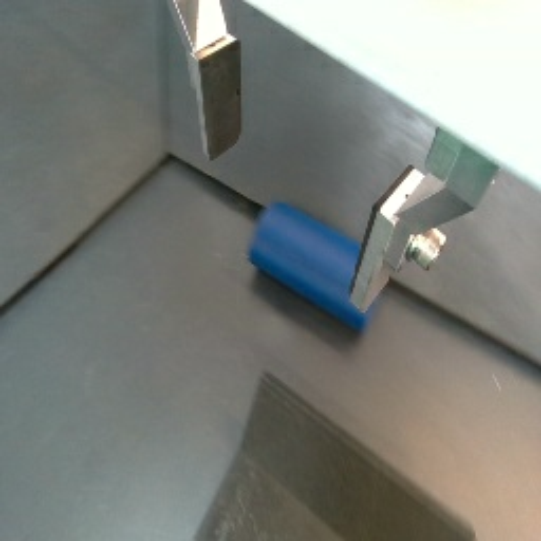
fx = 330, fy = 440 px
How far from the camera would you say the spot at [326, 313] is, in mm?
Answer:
263 millimetres.
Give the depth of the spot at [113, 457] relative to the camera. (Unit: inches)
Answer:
8.2 inches.
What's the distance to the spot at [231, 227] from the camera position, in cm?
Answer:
31.2 centimetres.
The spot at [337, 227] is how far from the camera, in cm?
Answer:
28.4 centimetres.
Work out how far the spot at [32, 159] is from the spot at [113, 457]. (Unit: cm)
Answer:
20.1 centimetres.
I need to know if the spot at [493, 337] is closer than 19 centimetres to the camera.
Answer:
No.
